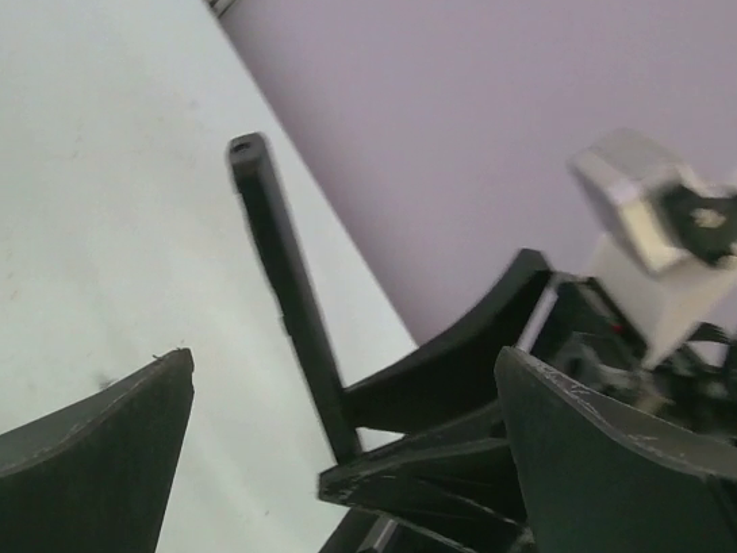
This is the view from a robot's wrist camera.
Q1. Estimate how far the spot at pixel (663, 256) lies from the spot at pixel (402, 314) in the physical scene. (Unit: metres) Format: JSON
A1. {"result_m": 0.659}

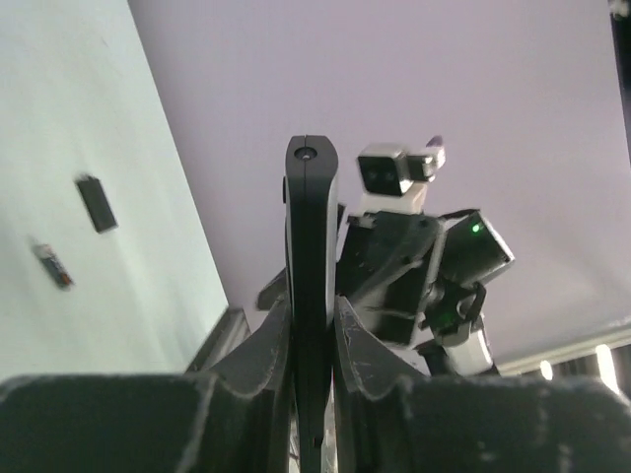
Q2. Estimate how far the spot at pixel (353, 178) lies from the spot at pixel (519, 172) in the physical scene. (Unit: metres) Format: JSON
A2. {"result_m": 0.350}

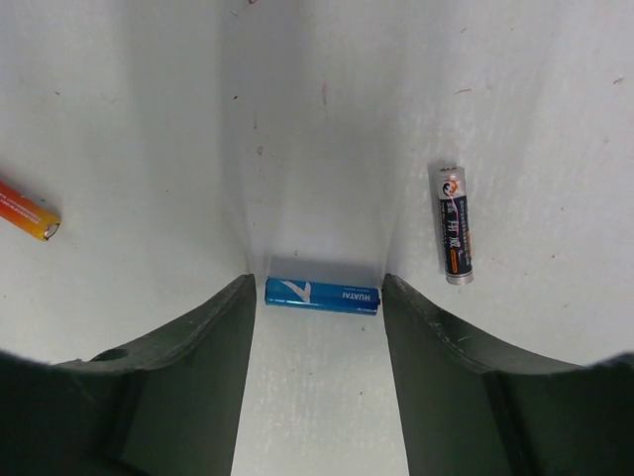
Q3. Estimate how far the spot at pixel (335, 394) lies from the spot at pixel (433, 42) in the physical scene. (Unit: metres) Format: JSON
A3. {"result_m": 0.142}

